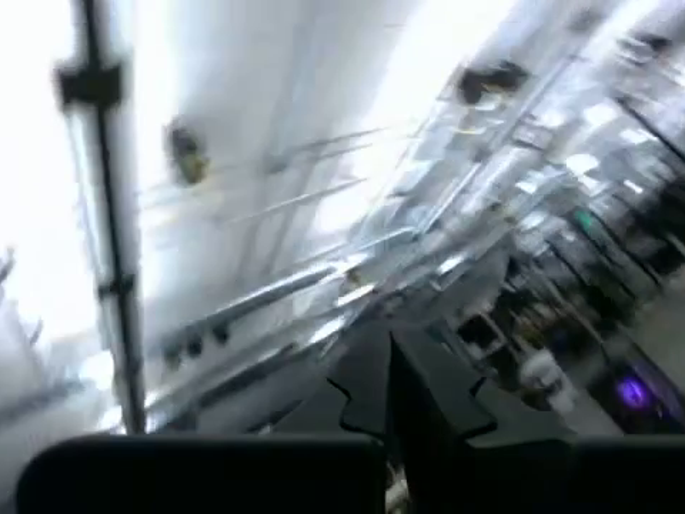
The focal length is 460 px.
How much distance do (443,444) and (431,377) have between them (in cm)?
1.2

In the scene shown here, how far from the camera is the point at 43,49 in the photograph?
1.218 m

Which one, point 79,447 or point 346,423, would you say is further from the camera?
point 346,423

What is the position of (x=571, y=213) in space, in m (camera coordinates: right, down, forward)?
(1.942, -0.369, 3.867)

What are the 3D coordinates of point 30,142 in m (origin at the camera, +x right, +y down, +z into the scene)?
(-0.957, -0.352, 1.397)

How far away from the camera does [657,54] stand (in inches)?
111.11

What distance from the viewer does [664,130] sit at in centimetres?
295.2

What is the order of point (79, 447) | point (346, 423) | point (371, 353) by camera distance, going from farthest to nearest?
point (371, 353)
point (346, 423)
point (79, 447)

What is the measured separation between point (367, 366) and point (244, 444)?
4.6 centimetres

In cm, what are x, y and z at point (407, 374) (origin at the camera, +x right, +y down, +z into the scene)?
(1.2, 2.1, 8.1)

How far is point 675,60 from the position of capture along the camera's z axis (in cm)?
277.7

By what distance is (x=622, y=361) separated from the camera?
7.910ft

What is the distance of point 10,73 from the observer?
122.6 cm

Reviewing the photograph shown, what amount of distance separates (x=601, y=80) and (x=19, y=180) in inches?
125.27

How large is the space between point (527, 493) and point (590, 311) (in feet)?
13.749

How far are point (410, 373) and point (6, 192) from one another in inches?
70.59

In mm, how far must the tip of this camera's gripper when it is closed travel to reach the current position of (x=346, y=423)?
51

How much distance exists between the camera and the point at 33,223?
63.73 inches

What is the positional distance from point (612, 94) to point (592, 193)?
3.037 ft

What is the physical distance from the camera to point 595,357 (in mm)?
3555

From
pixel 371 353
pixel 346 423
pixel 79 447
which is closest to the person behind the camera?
pixel 79 447

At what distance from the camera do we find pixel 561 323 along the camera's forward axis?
3753 mm

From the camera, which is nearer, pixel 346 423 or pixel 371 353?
pixel 346 423

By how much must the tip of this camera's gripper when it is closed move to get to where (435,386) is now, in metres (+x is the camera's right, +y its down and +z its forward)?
(0.004, 0.001, -0.038)

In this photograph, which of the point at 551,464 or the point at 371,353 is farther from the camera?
the point at 371,353
